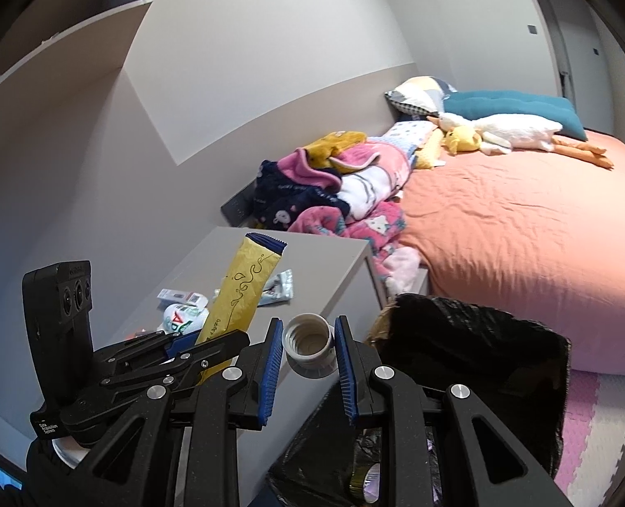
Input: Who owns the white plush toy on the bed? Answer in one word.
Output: Unknown
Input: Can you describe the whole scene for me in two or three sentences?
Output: A black robotic gripper with blue-lined fingertips is in the foreground of a bedroom, with a small pale cylindrical item between its fingers and a yellow packet nearby. Behind it are a grey cabinet and a bin lined with black plastic. Further back, a bed with a peach-pink cover holds pillows, plush toys and a pile of colourful clothes or blankets.
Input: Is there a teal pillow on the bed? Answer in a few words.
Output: Yes, there is.
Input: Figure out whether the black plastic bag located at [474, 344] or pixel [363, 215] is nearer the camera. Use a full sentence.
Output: Between pixel [363, 215] and the black plastic bag located at [474, 344], the one closer to the camera is the black plastic bag located at [474, 344].
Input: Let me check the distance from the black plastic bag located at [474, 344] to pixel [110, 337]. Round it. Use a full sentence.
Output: Between the black plastic bag located at [474, 344] and pixel [110, 337], the distance is 81 cm.
